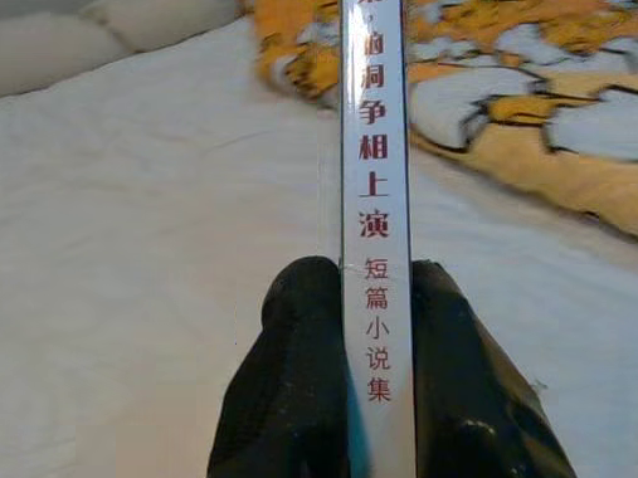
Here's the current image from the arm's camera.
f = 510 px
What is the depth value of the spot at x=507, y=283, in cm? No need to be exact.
I'd estimate 36 centimeters.
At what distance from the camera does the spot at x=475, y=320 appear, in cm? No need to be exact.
8 centimeters.
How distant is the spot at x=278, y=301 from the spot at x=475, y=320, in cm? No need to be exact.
Approximately 3 centimeters.
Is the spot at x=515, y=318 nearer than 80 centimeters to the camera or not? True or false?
True.
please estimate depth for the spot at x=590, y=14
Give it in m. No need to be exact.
I'd say 0.69 meters.
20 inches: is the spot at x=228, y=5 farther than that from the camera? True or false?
True.
